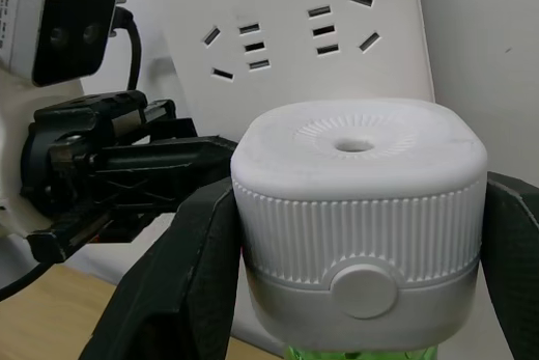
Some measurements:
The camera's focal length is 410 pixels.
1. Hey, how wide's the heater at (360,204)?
2.0 in.
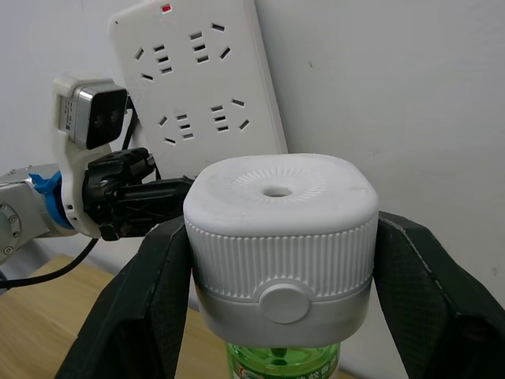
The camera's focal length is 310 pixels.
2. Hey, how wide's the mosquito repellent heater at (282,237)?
1.9 in.
